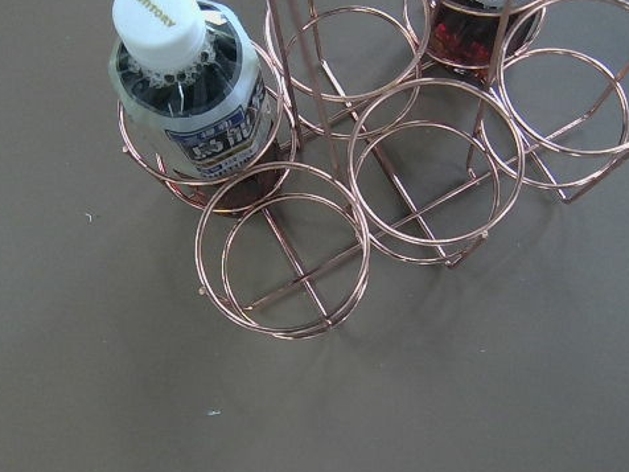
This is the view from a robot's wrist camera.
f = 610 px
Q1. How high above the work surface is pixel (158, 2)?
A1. 21.5 cm

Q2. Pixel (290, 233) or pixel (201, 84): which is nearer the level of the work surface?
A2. pixel (290, 233)

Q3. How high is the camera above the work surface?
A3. 41.0 cm

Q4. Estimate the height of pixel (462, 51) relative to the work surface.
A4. 5.9 cm

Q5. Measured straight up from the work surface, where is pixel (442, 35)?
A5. 6.6 cm

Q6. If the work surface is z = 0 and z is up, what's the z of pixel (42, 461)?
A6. 0.0 cm

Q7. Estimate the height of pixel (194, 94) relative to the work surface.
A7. 18.3 cm

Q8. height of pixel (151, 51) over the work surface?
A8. 21.0 cm

